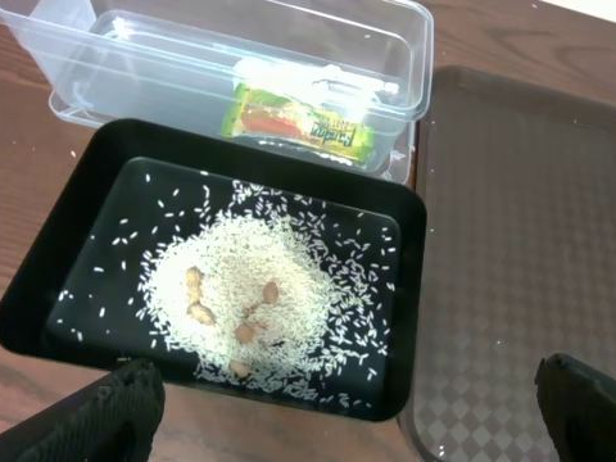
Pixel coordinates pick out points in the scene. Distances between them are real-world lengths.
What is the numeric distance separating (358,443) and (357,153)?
0.242 meters

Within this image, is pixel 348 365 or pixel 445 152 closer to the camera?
pixel 348 365

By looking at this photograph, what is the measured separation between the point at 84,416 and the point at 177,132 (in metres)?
0.304

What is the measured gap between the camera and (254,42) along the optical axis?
0.436m

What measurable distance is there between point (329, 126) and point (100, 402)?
344 mm

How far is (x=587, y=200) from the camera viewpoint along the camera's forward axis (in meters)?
0.410

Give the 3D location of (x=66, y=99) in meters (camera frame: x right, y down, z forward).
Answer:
(-0.207, -0.113, 0.377)

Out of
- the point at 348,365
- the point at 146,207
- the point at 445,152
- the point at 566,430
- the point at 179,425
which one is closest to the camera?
the point at 566,430

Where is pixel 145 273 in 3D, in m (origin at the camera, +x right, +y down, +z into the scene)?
(-0.124, 0.033, 0.334)

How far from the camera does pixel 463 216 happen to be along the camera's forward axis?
0.387 meters

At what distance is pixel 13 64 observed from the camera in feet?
1.356

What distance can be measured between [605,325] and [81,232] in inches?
17.81

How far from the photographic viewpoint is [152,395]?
0.311 ft

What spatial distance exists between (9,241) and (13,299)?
0.256 ft

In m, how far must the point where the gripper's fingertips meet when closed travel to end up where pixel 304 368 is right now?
0.232

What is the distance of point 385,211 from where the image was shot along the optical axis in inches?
14.69

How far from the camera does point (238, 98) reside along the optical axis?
33.2 cm

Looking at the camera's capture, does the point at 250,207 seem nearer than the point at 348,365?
No

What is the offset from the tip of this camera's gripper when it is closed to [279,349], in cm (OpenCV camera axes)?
(-2.9, 5.6, 22.4)

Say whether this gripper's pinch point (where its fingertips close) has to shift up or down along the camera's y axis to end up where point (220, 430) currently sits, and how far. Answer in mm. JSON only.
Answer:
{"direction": "down", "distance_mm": 106}

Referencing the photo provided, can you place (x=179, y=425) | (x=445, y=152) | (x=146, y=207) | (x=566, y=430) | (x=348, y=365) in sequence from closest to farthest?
(x=566, y=430) → (x=179, y=425) → (x=348, y=365) → (x=146, y=207) → (x=445, y=152)

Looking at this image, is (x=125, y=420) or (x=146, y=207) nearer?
(x=125, y=420)

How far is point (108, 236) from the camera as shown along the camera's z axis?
0.344 metres

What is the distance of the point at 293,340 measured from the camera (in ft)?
1.059

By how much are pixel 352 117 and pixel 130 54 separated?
0.531ft

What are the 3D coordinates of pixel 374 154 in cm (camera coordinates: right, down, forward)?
(6.0, -6.8, 36.9)

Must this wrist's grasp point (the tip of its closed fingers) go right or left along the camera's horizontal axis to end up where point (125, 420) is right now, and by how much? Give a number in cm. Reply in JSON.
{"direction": "left", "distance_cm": 4.3}
